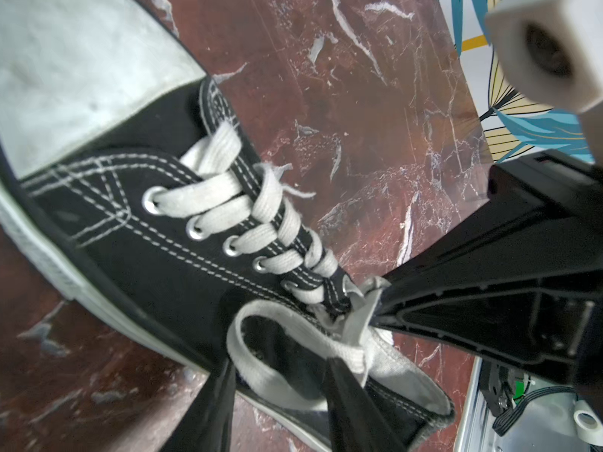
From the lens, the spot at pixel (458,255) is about 11.2 centimeters away.
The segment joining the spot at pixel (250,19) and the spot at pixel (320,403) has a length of 20.8 centimeters.
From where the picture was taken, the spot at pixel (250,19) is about 16.4 centimeters away.
